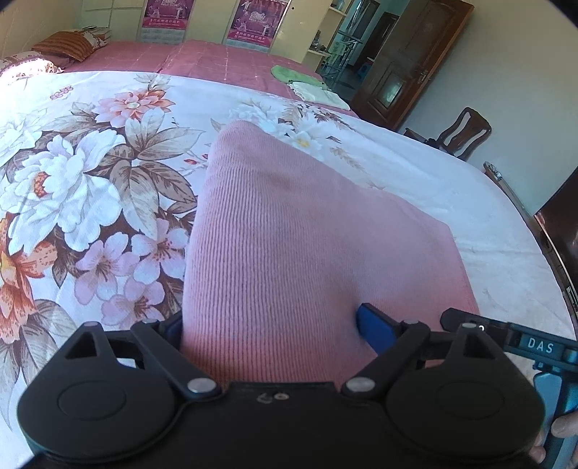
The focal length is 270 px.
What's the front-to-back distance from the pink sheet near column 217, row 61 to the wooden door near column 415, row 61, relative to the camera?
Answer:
1.046m
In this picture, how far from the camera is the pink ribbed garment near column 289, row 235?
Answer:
0.139m
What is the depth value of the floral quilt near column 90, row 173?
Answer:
0.171m
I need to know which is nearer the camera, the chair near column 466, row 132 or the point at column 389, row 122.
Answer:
the chair near column 466, row 132
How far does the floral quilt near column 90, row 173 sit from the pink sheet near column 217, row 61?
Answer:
1.276m
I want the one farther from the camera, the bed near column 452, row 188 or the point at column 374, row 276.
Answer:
the bed near column 452, row 188
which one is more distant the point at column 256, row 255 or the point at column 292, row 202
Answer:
the point at column 292, row 202
